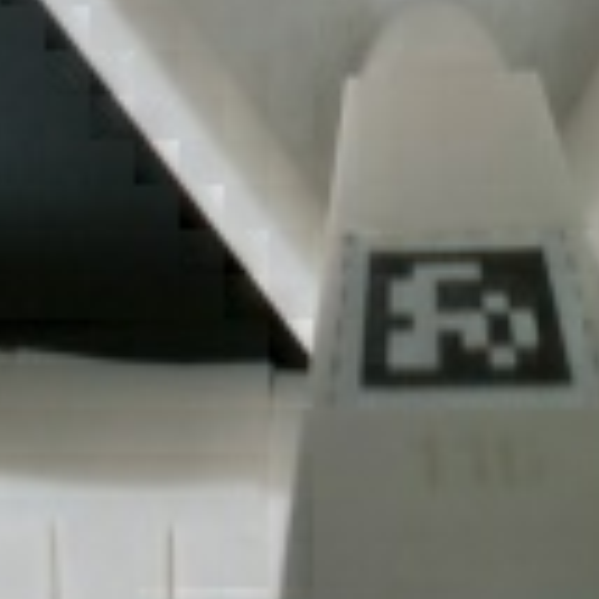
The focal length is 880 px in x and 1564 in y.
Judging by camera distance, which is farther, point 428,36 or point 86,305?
point 86,305

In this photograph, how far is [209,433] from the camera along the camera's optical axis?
6.75 inches

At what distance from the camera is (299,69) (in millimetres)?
173

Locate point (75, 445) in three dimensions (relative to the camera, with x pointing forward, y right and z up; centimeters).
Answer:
(17.0, -4.0, -1.5)

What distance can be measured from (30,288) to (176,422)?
0.037 meters

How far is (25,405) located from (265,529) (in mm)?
49

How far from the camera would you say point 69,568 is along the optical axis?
6.53 inches

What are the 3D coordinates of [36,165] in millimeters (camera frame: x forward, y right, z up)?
(183, -51, 15)

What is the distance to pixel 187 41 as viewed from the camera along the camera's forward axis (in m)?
0.171

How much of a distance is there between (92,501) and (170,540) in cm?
1.4

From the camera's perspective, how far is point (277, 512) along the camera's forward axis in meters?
0.163

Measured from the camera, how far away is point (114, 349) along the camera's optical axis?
0.189 meters

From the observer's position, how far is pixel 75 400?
0.588 ft

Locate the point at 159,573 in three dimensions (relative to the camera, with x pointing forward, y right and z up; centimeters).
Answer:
(16.5, -2.5, -2.8)

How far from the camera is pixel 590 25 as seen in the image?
168 millimetres

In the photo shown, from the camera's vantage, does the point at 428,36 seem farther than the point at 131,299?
No

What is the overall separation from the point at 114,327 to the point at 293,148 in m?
0.043

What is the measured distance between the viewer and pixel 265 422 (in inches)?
6.88

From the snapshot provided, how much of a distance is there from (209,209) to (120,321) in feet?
0.094

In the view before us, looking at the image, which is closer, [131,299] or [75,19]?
[75,19]

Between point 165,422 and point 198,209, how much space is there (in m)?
0.025
